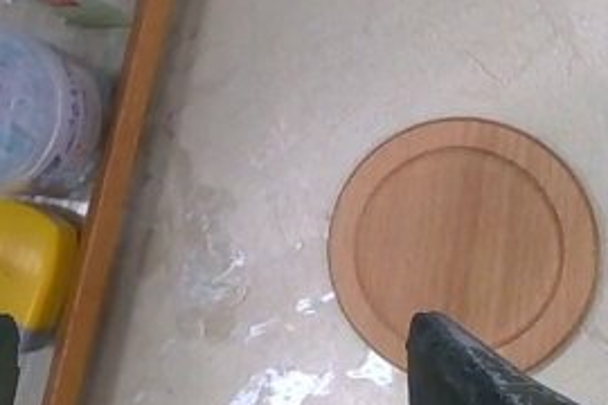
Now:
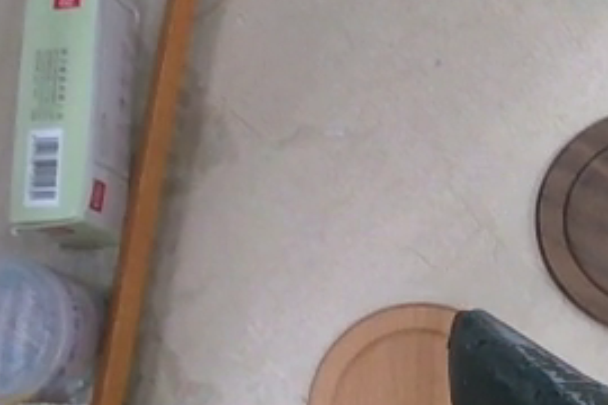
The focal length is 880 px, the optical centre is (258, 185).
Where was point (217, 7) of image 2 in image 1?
out of view
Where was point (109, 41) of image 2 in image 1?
out of view
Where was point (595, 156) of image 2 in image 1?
out of view
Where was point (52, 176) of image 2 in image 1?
out of view
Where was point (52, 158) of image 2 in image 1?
out of view
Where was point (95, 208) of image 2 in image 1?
out of view
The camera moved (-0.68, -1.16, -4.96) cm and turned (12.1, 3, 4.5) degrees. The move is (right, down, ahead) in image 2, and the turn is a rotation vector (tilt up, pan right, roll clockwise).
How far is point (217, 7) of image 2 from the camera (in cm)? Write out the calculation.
In image 1: out of view, so can't triangulate
Depth by eye: about 41.8 cm
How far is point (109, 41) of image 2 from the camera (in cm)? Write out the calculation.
In image 1: out of view, so can't triangulate
Depth by eye: about 37.7 cm
